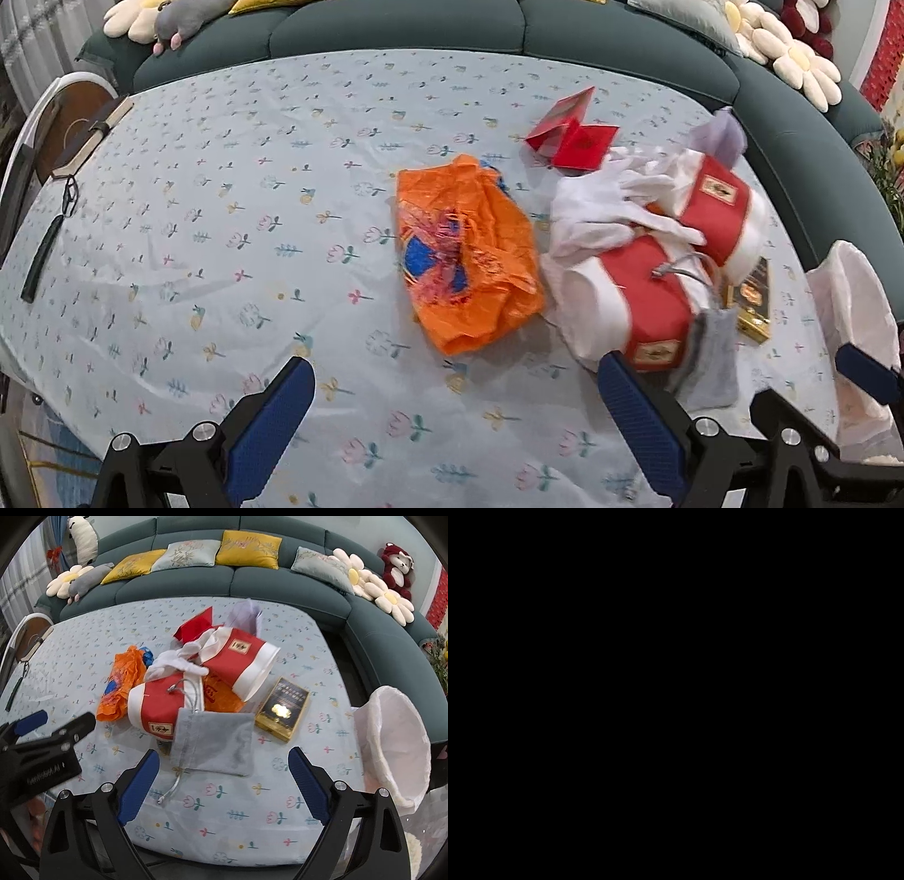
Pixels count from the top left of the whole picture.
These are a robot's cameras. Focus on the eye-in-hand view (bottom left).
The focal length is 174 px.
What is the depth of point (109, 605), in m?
0.775
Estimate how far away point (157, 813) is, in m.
0.162
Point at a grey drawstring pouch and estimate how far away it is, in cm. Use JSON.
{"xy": [215, 742], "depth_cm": 18.8}
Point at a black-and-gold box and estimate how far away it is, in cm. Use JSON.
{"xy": [283, 708], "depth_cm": 22.9}
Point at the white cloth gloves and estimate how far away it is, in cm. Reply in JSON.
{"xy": [179, 661], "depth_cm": 20.9}
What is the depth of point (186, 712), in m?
0.163
